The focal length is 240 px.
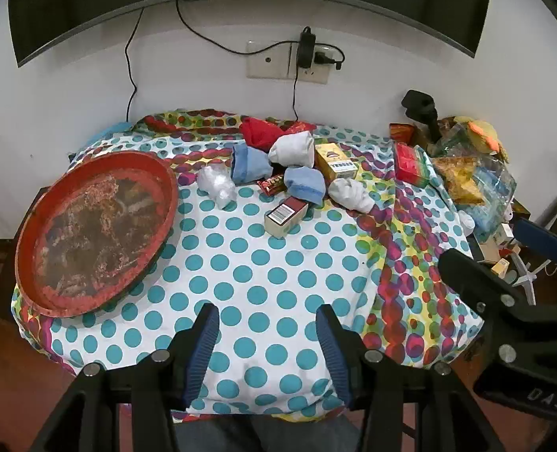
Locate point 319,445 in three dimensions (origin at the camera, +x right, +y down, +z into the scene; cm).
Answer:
(5.9, 28.5, 21.7)

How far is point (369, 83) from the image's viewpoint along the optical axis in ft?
1.476

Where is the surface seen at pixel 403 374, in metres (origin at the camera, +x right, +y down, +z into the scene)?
(0.046, 0.052, 0.067)

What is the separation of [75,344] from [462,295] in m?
0.384

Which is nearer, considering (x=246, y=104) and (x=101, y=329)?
(x=101, y=329)

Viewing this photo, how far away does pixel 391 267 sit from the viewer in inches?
12.72

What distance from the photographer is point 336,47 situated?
385mm

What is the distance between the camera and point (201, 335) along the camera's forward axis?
88mm

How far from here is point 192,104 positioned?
0.479 meters

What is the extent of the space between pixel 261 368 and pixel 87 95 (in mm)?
671

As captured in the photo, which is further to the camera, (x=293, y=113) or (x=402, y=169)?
(x=293, y=113)

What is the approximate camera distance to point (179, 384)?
0.203ft

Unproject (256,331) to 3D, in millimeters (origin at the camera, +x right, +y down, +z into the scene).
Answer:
(-24, 118, 254)

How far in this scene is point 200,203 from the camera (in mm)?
364

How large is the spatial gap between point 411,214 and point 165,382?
44.0 cm

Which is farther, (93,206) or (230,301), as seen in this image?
(93,206)

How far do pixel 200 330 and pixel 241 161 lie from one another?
321 mm

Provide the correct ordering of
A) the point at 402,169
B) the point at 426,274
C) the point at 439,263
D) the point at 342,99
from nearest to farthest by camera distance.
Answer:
the point at 439,263 → the point at 426,274 → the point at 402,169 → the point at 342,99

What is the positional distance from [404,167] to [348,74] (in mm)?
232

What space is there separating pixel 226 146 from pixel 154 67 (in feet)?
0.828

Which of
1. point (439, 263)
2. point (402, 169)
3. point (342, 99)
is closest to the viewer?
point (439, 263)

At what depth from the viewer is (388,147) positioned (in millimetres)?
518

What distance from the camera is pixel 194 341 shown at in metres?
0.083
